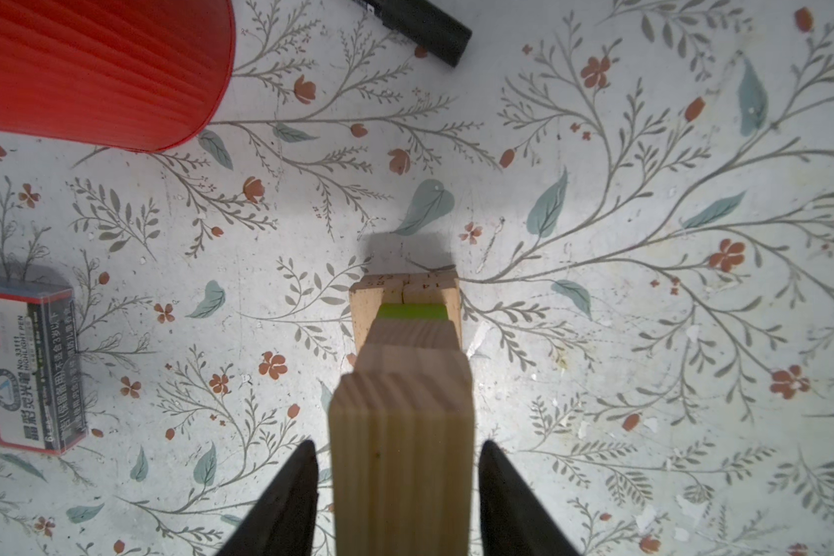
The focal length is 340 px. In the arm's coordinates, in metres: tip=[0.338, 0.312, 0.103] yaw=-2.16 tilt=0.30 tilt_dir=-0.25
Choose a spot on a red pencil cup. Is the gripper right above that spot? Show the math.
Red pencil cup: at (99, 60)
Spot straight below the gripper: (395, 459)
Offset right in the image ≈ -0.098 m
Offset up in the image ≈ 0.110 m
Image right, in the arm's axes = (cos(yaw), sin(yaw)) = (cos(-2.16), sin(-2.16)) = (-0.556, -0.831)
Image up, in the arm's axes = (-sin(yaw), cos(yaw)) = (0.831, -0.556)
Move = offset right · image right + offset up · image up = -0.098 · (-0.556, -0.831) + 0.110 · (0.831, -0.556) = (0.146, 0.020) m
Target = tip + move = (0.338, 0.312) + (0.146, 0.020) = (0.484, 0.332) m
Length of the move = √(0.146² + 0.020²) = 0.147 m
Lined up (within 0.02 m)? 0.147 ≥ 0.02, so no
